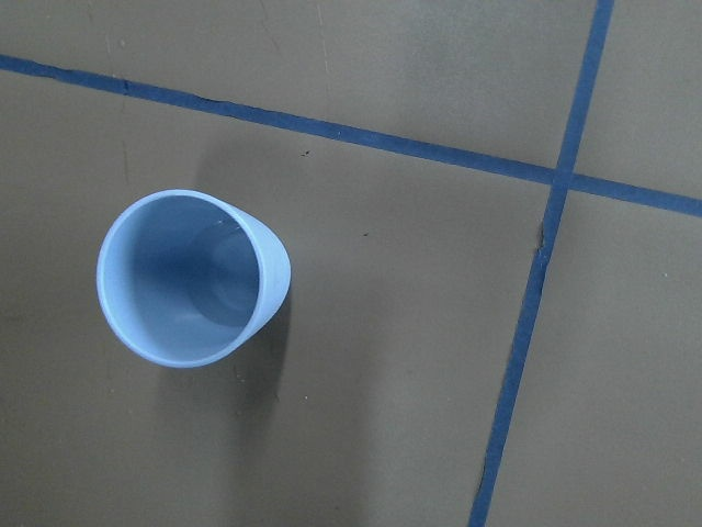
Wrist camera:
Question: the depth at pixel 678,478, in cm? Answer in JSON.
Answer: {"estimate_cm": 30.2}

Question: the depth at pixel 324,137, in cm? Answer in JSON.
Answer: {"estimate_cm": 32.1}

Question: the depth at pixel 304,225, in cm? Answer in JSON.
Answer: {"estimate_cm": 32.4}

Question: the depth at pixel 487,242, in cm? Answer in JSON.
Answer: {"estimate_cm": 31.1}

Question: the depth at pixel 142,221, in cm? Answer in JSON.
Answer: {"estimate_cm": 24.0}

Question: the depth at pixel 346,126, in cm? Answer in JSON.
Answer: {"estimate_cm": 31.9}

